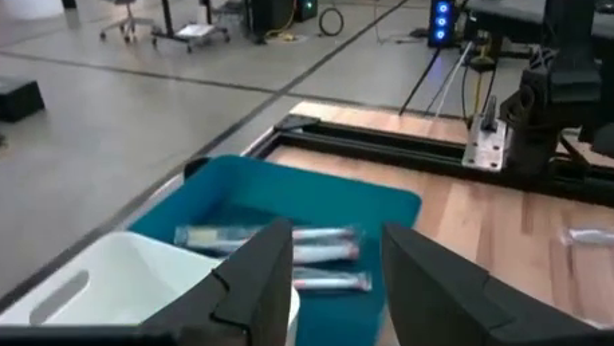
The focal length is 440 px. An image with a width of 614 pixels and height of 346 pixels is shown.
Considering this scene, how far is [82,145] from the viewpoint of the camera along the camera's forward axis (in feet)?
8.292

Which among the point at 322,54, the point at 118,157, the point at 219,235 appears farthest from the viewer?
the point at 322,54

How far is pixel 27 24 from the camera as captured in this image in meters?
4.918

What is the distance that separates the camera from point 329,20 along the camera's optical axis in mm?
4879

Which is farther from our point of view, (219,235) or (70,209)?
(70,209)

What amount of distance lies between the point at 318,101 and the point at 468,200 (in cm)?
256.2

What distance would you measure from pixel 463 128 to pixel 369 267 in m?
0.371

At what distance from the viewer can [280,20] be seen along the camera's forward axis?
14.849 ft

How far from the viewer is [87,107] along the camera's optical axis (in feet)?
9.848

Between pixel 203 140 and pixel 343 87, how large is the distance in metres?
1.201

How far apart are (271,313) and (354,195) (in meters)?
0.416

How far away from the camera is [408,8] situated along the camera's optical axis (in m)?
5.306

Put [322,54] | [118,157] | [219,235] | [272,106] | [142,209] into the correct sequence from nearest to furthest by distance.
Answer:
[219,235] → [142,209] → [118,157] → [272,106] → [322,54]

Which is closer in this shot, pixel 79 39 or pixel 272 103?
pixel 272 103

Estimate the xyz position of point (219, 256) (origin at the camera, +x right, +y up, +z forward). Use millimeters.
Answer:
(-93, -89, 461)

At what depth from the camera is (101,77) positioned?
11.500 feet

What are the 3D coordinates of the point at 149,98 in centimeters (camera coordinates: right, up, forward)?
(-114.5, 54.1, 310.9)

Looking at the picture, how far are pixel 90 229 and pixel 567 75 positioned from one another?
189.0cm

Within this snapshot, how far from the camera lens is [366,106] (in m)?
2.966

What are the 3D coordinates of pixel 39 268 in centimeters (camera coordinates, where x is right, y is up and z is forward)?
(-104.8, -37.5, 167.5)

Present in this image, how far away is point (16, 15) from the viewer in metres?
4.950

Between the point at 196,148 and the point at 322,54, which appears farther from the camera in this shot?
the point at 322,54

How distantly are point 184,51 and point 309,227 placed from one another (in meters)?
3.971
